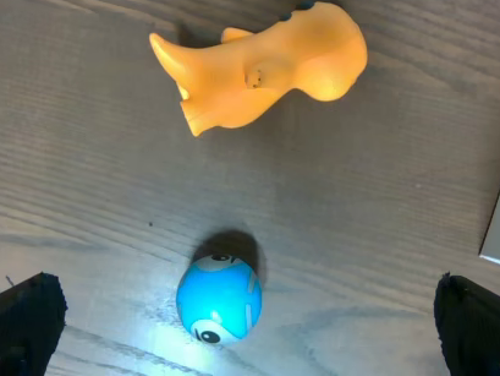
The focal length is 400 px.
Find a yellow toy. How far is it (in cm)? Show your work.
Pixel: (306, 55)
Endpoints: (177, 84), (364, 45)
Apparent size = sqrt((364 - 177)^2 + (84 - 45)^2) = 191 px
True size: about 13.0 cm
Depth = focal length * true size / apparent size = 400 * 13.0 / 191 = 27.2 cm
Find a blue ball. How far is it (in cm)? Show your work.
Pixel: (219, 290)
Endpoints: (218, 255), (218, 343)
Apparent size = 343 - 255 = 88 px
True size: about 5.5 cm
Depth = focal length * true size / apparent size = 400 * 5.5 / 88 = 25.0 cm
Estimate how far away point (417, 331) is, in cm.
30.9
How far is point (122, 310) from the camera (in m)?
0.305
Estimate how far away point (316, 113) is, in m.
0.320
